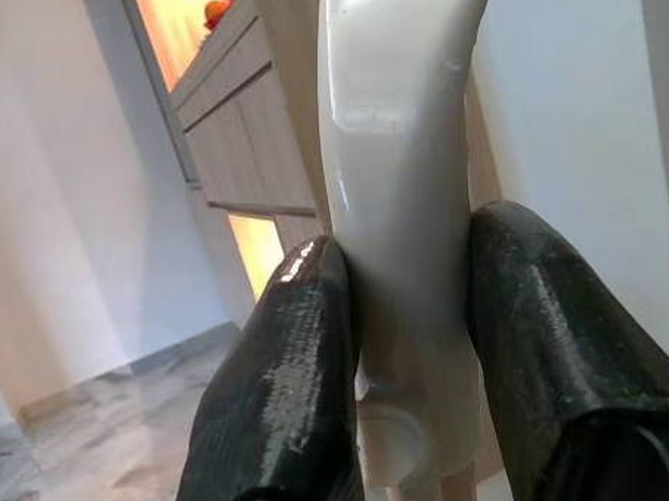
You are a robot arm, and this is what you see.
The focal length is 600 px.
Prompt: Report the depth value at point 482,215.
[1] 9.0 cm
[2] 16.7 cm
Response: 1

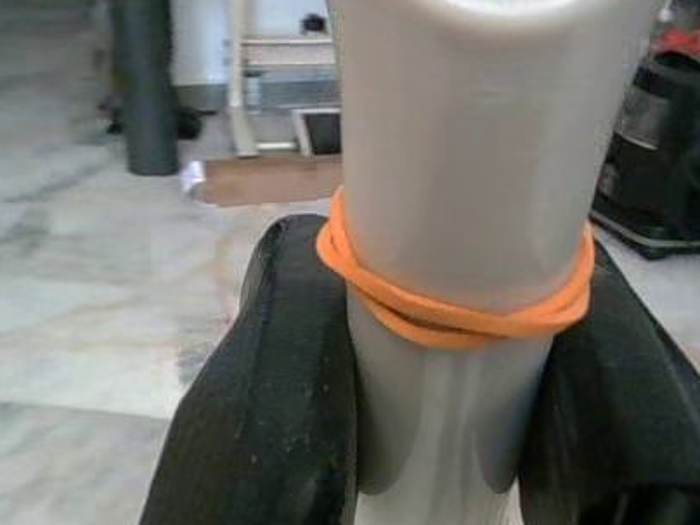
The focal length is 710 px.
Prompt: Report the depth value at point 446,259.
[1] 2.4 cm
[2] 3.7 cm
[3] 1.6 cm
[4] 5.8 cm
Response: 4

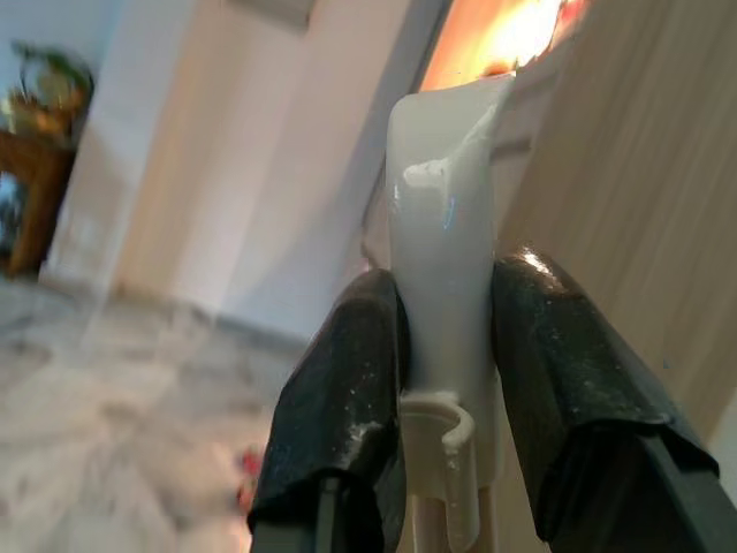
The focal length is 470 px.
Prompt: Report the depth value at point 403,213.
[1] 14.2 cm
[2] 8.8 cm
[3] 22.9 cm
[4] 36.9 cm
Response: 2

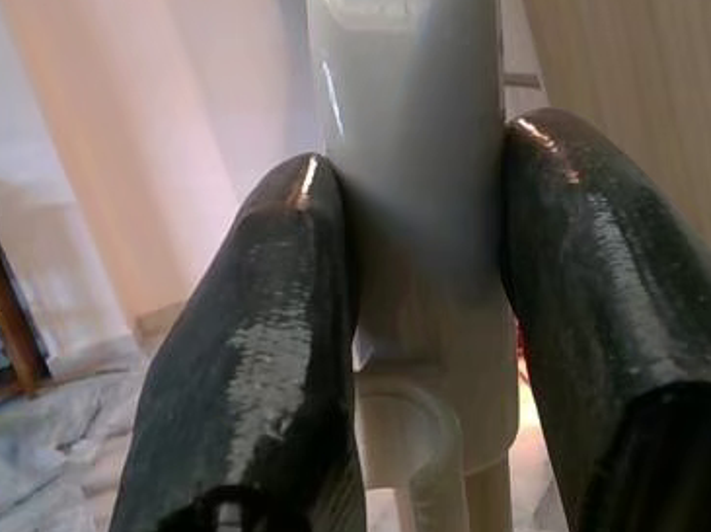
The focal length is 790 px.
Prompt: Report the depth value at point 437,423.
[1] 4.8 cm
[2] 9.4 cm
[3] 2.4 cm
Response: 2

